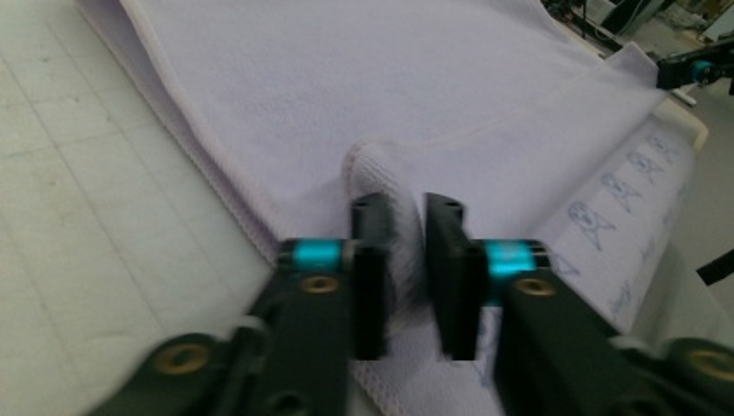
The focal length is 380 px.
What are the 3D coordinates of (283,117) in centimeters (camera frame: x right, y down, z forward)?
(-3.7, -4.0, 16.6)

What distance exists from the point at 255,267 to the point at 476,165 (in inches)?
4.51

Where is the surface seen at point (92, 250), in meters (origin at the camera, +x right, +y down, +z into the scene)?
(-0.080, 0.012, 0.109)

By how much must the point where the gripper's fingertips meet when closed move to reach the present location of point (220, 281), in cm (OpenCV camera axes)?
(-5.5, 1.5, 0.2)

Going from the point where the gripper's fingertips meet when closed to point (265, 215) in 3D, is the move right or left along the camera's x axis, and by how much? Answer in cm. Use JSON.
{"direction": "left", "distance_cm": 4.1}

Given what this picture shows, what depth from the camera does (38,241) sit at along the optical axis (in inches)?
4.16

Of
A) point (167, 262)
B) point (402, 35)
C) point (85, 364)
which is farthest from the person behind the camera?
point (402, 35)

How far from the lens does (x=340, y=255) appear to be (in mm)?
81

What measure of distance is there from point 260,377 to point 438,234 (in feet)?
0.169

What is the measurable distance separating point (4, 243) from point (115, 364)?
4.7 centimetres

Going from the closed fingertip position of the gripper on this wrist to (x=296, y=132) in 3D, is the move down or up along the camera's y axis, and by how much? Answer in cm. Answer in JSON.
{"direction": "up", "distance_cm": 4.0}

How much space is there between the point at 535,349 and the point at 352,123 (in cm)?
13.9

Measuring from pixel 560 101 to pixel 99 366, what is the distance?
284 mm

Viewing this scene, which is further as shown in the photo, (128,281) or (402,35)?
(402,35)

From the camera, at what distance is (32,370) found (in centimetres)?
8.8

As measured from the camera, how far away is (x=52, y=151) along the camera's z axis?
124mm

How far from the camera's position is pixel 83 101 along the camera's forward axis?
0.140 metres

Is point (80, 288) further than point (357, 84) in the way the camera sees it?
No

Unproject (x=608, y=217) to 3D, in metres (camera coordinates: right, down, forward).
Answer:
(0.132, 0.005, 0.205)

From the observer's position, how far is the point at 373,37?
23.8cm

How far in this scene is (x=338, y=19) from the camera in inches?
9.53

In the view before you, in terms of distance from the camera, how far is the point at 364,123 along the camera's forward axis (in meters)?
0.181

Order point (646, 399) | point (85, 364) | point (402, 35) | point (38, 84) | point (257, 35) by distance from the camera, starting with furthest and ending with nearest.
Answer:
1. point (402, 35)
2. point (257, 35)
3. point (38, 84)
4. point (85, 364)
5. point (646, 399)

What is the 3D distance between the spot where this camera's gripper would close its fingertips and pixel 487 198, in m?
0.071

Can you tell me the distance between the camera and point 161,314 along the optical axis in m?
0.104

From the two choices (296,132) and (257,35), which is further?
(257,35)
